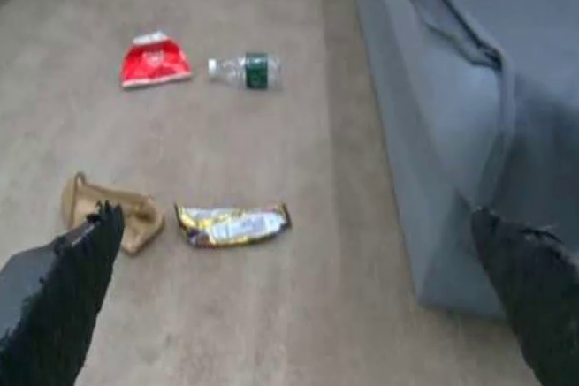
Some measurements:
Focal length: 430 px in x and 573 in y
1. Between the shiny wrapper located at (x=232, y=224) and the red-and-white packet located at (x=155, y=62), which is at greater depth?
The red-and-white packet is further away.
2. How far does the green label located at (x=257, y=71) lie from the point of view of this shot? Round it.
Around 104 cm.
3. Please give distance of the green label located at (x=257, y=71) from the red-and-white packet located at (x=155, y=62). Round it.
Just about 25 cm.
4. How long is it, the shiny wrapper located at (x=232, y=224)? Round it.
19 cm end to end.
